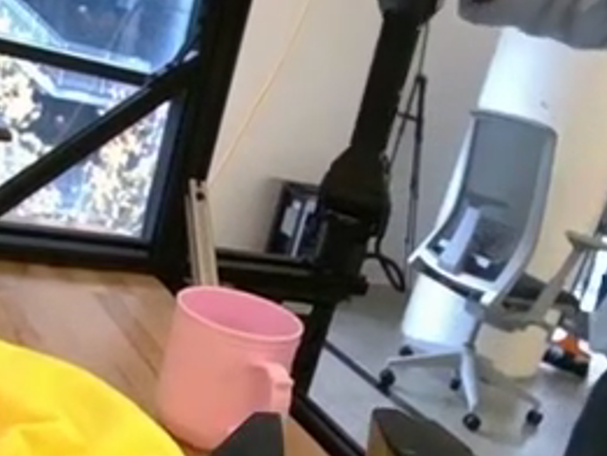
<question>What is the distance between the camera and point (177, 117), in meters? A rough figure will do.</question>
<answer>0.80m</answer>
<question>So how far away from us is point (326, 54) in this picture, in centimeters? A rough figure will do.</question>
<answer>402cm</answer>
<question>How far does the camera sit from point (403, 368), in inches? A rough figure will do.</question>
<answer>140in</answer>
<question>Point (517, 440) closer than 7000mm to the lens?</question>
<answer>yes</answer>
